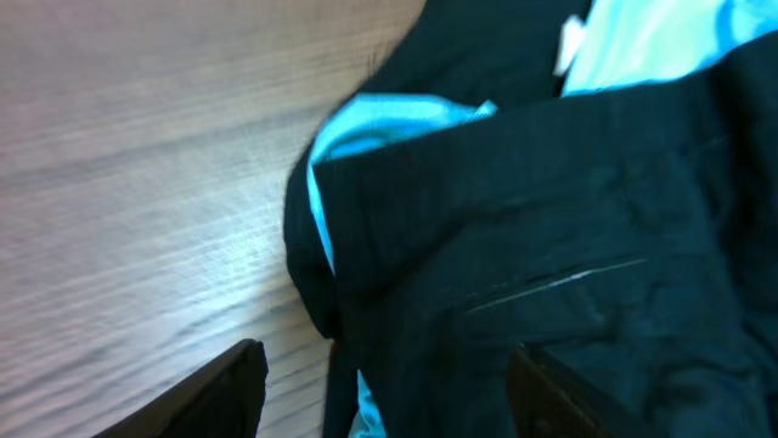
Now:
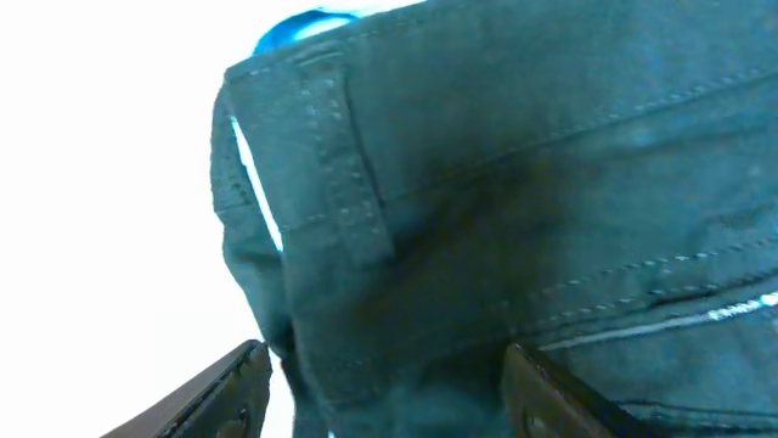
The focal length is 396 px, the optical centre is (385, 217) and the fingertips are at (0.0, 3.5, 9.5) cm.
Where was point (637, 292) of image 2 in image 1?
[519, 276]
